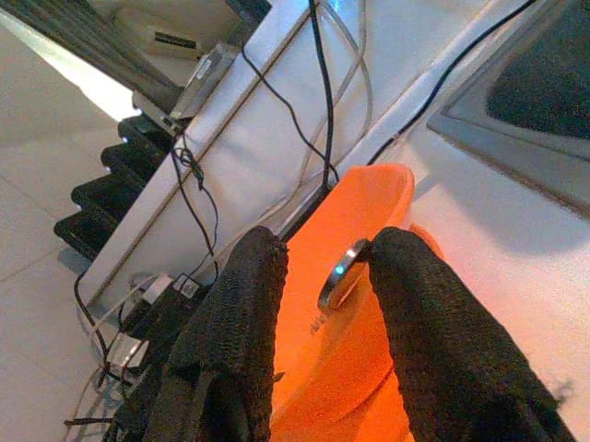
1. Give me the range from the camera to the orange bowl at (368, 211). Tell me briefly. If something is missing from the image, reply 'missing'.
9.1 inches or so.
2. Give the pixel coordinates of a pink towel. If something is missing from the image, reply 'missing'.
missing
3. Can you tell me which is farther away, the surface at (396, 233) or the surface at (201, 312)? Tell me briefly.
The surface at (396, 233), by depth.
